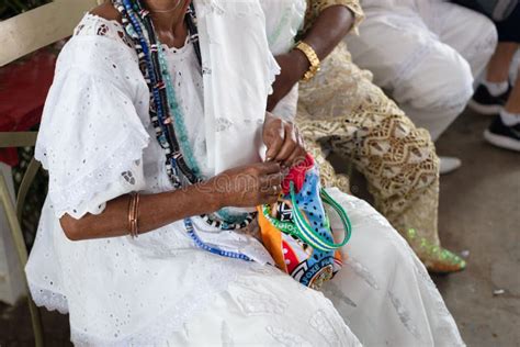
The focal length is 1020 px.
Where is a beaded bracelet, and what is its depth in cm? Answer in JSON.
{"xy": [134, 214], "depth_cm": 143.9}
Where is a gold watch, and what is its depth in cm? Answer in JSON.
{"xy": [311, 59], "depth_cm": 185.7}
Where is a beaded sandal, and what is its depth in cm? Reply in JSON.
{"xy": [434, 255], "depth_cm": 222.1}
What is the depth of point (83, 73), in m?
1.392
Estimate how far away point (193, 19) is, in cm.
152.9
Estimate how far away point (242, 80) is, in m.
1.547
